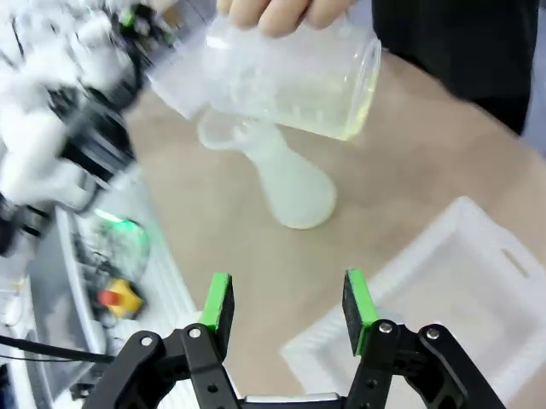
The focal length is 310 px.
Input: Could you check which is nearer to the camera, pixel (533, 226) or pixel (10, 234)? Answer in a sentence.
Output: In the depth comparison of pixel (533, 226) and pixel (10, 234), the closer one is pixel (533, 226).
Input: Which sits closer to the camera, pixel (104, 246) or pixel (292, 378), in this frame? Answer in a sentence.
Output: Of pixel (104, 246) and pixel (292, 378), the one in front from the camera's view is pixel (292, 378).
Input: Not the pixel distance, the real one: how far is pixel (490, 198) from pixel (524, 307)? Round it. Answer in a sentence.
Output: A string stretched from pixel (490, 198) to pixel (524, 307) would measure 7 inches.
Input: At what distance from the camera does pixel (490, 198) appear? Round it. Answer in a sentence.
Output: The z-distance from the camera to pixel (490, 198) is 15 inches.
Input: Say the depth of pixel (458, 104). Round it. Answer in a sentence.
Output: Pixel (458, 104) has a depth from the camera of 18 inches.
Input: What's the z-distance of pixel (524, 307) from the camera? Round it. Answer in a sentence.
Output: The range from the camera to pixel (524, 307) is 12 inches.
